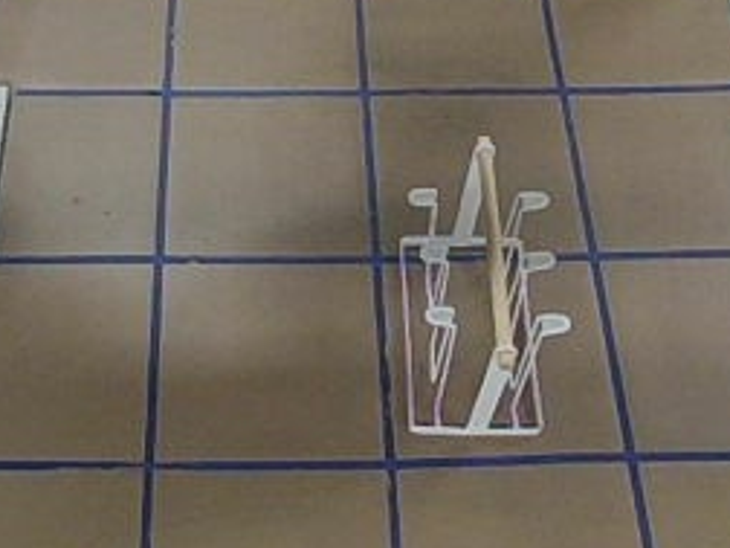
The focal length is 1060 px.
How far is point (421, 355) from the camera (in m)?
1.114
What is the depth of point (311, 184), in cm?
123.0
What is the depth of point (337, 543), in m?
1.024
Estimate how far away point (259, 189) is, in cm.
122.8
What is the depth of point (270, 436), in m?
1.078
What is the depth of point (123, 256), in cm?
118.4
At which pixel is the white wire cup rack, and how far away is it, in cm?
(473, 331), 113.2 cm
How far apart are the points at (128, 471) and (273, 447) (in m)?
0.146
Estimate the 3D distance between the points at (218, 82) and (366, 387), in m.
0.443
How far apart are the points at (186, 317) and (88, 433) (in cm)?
16.5
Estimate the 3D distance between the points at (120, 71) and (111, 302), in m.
0.334
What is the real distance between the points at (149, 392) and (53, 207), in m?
0.265
